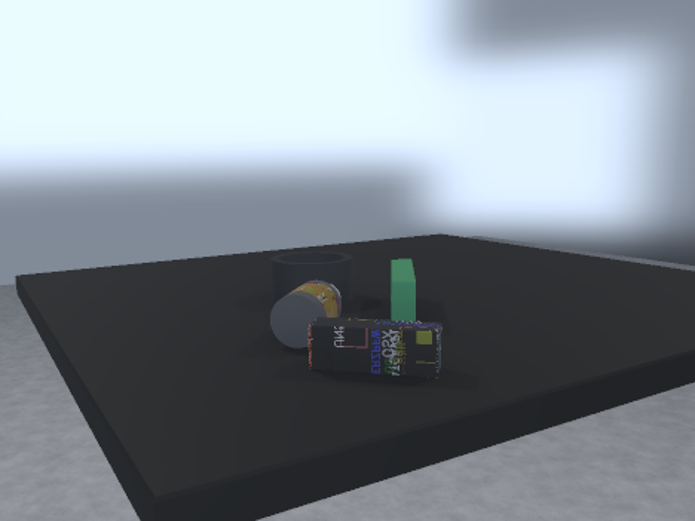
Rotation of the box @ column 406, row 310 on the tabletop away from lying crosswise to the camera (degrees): 86 deg
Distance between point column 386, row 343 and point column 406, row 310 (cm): 14 centimeters
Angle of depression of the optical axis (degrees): 9 deg
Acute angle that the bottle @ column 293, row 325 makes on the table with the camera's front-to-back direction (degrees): 14 deg
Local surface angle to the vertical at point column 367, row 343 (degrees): 0 deg
